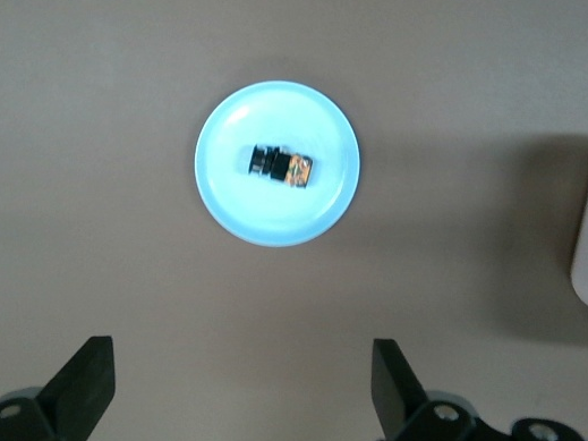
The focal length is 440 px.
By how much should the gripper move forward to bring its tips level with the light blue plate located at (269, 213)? Along the gripper's pointing direction, the light blue plate lies ahead of the fingertips by 358 millimeters.
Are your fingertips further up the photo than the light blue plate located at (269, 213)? No.
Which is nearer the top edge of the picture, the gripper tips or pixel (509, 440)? The gripper tips are closer to the top edge than pixel (509, 440).
